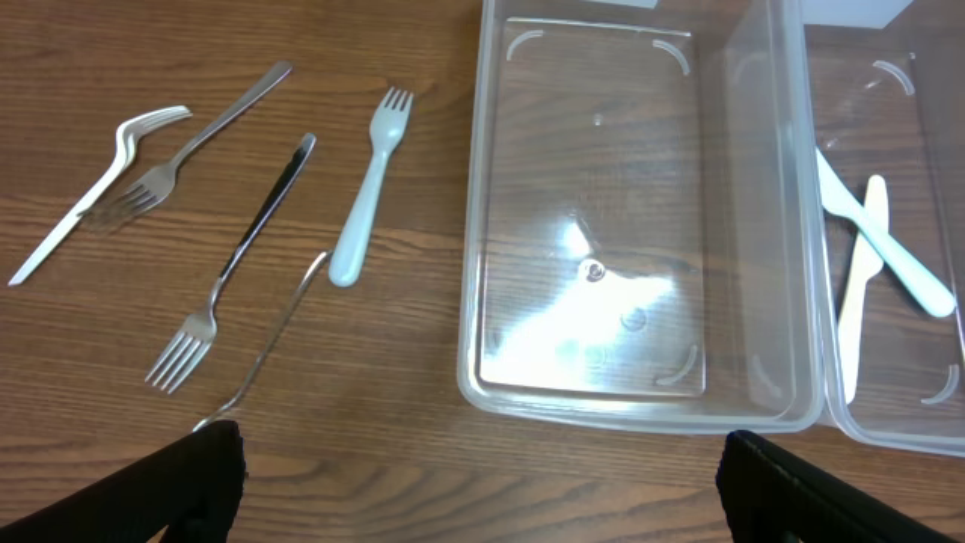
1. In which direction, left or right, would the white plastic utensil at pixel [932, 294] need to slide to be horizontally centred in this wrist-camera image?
left
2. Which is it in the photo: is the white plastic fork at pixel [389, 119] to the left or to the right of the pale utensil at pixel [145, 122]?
right
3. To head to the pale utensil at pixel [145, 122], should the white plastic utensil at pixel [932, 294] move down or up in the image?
up
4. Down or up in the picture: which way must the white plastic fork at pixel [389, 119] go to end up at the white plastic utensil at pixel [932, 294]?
down
